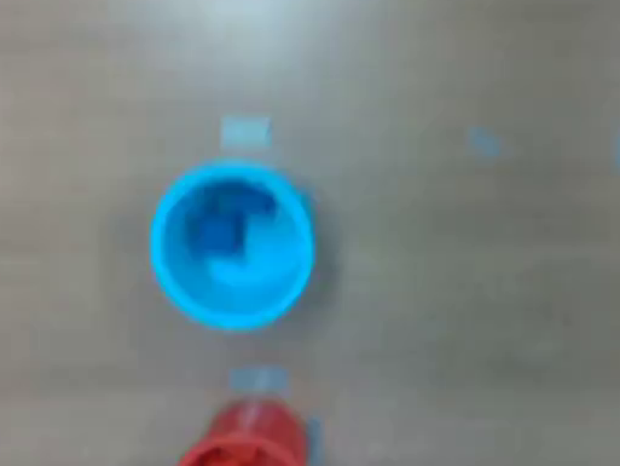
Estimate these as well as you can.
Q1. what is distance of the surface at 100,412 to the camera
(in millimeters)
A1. 562 millimeters.

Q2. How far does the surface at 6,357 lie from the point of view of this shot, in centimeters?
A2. 55.8 centimeters.

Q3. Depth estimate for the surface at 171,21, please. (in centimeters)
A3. 49.0 centimeters.

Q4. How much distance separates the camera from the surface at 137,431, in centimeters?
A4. 56.4 centimeters.

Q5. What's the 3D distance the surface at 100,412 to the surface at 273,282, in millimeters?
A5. 174 millimeters.

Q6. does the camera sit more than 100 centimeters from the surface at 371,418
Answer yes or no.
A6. No.

